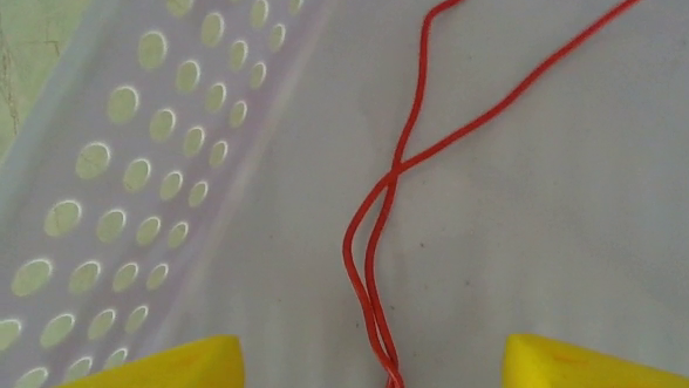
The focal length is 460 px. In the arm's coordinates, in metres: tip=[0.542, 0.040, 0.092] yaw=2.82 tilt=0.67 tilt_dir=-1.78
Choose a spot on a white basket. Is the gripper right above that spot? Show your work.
White basket: pixel (584, 222)
Spot straight below the gripper: (387, 330)
Error right in the image: about 0.065 m
Error up in the image: about 0.034 m
Image right, in the arm's axes = (cos(yaw), sin(yaw)) = (cos(2.82), sin(2.82)) = (-0.949, 0.316)
Image up, in the arm's axes = (-sin(yaw), cos(yaw)) = (-0.316, -0.949)
Move = error right * image right + error up * image up = 0.065 * (-0.949, 0.316) + 0.034 * (-0.316, -0.949) = (-0.072, -0.012) m
New position = tip + move = (0.542, 0.040) + (-0.072, -0.012) = (0.470, 0.028) m
Length of the move = sqrt((-0.072)^2 + (-0.012)^2) = 0.073 m
Lined up (within 0.02 m)? 0.073 >= 0.02, so no
